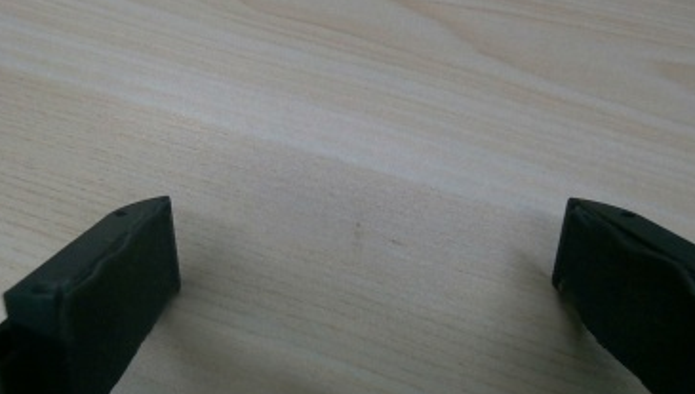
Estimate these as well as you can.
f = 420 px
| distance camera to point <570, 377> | 9.5 centimeters |
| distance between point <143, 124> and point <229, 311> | 6.3 centimeters |
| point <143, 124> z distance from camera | 12.0 centimeters |
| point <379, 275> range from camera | 10.4 centimeters |
